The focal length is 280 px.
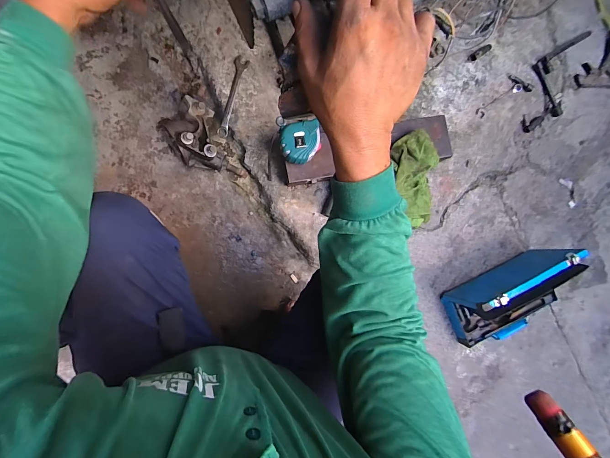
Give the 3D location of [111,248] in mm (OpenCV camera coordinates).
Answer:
(-244, 24, 359)

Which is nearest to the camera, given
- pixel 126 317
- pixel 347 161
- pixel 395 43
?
pixel 395 43

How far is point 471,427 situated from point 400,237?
87.6 cm

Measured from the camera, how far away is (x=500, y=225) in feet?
2.834

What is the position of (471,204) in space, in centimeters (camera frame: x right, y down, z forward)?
(49.3, -7.4, 84.2)

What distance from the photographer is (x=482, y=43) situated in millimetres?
825

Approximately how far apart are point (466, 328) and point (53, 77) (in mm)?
990

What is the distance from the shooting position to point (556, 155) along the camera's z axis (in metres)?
0.926

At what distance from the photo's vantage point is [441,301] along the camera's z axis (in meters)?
0.812

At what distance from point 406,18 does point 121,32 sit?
2.619 ft

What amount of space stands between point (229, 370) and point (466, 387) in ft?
2.651

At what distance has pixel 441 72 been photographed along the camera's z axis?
0.806 m

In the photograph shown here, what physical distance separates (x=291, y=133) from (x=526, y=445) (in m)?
1.144

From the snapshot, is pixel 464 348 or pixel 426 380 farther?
pixel 464 348

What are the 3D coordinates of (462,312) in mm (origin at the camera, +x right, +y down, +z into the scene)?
(433, 230, 783)

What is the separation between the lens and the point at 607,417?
94.6 centimetres

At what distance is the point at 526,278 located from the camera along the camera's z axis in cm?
68.9

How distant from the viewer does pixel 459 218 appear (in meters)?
0.830

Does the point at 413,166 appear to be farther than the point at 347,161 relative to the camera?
Yes

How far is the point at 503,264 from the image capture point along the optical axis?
0.839 meters

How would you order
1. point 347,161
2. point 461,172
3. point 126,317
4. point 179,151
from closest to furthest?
point 347,161 → point 126,317 → point 179,151 → point 461,172

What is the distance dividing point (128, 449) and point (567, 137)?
129.8 cm
